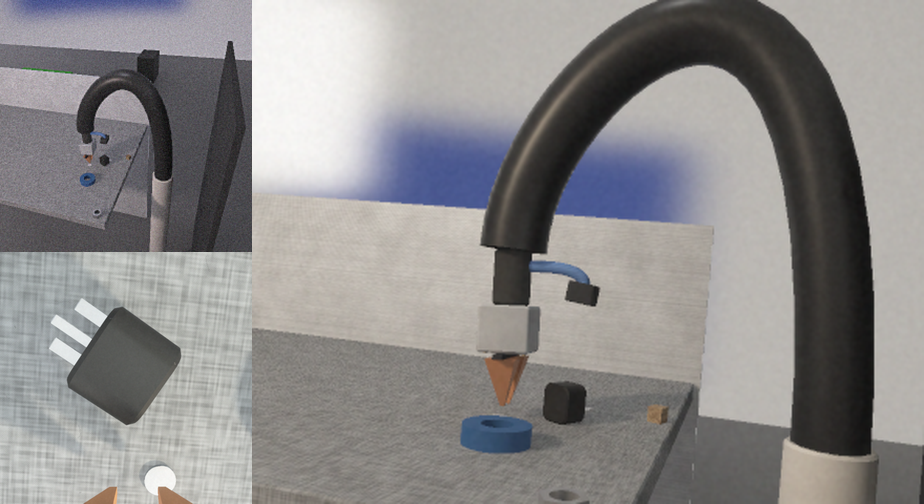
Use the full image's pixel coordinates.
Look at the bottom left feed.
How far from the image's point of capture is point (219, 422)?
13.6 cm

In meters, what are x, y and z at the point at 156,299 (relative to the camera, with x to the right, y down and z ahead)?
(0.016, -0.041, 0.127)

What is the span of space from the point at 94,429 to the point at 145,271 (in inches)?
3.51

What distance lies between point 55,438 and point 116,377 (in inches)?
2.68

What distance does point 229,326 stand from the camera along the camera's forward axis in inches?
5.08

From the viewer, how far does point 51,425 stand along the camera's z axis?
135 mm

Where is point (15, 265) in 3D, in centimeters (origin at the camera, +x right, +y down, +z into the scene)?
(-5.6, -5.7, 12.5)

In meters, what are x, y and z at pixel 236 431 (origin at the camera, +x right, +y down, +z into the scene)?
(0.064, 0.031, 0.136)

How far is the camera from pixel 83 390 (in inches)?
3.60

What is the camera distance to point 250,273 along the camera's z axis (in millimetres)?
126

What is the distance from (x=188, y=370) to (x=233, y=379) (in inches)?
1.04

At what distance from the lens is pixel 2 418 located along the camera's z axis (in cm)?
13.4

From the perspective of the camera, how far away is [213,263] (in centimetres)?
12.5

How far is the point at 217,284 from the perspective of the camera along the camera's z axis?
126mm

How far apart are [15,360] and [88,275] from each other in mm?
59

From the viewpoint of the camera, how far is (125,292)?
4.98 inches
